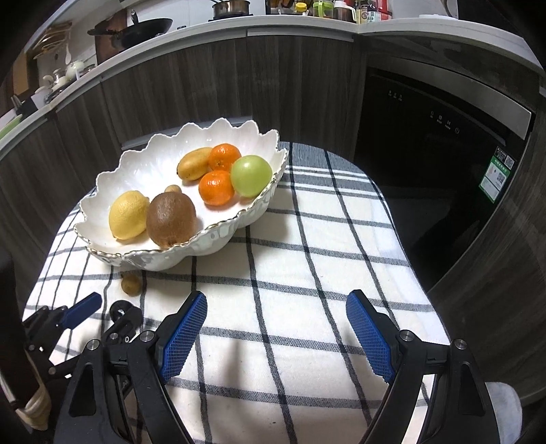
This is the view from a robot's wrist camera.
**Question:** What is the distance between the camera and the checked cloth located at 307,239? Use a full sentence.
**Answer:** The camera is separated from the checked cloth located at 307,239 by 22.6 cm.

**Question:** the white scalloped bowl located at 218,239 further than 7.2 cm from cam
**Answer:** yes

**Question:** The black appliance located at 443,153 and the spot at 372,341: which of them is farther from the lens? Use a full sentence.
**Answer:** Between the spot at 372,341 and the black appliance located at 443,153, the one that lies farther from the camera is the black appliance located at 443,153.

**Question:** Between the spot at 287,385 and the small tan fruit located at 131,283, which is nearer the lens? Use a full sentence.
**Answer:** Between the spot at 287,385 and the small tan fruit located at 131,283, the nearer to the camera turns out to be the spot at 287,385.

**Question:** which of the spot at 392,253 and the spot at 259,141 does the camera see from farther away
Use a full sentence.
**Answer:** Ranking the spot at 392,253 and the spot at 259,141 by depth, the farther comes out as the spot at 259,141.

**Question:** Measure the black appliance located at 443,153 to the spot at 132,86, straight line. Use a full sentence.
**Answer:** distance from the black appliance located at 443,153 to the spot at 132,86 is roughly 97.3 cm

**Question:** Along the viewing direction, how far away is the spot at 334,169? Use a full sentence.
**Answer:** By my estimate, the spot at 334,169 is 31.5 cm from the camera.

